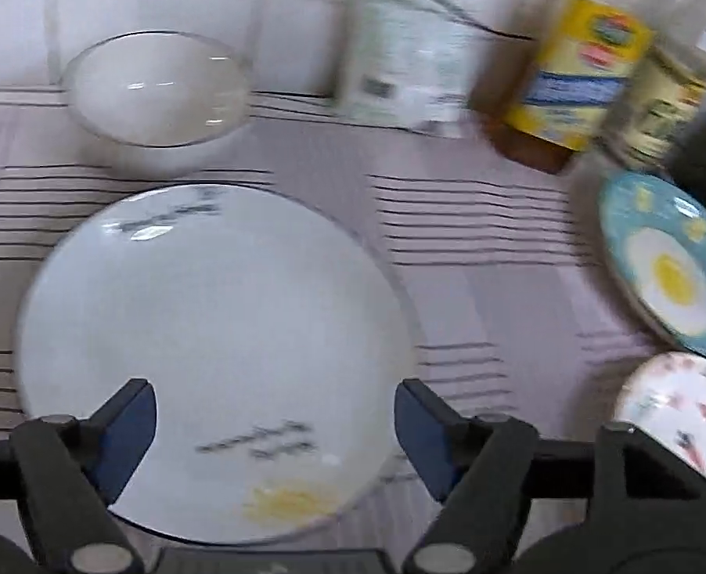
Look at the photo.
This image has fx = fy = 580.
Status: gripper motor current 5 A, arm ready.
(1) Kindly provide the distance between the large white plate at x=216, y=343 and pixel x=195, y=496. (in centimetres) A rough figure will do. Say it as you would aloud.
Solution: Eight centimetres.
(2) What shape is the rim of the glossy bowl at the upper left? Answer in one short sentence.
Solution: The rim of the bowl is round.
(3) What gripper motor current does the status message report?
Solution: 5 A
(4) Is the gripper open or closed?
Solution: It is open
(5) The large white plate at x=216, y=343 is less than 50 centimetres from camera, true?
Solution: Yes.
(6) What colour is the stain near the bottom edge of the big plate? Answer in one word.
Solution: Yellow
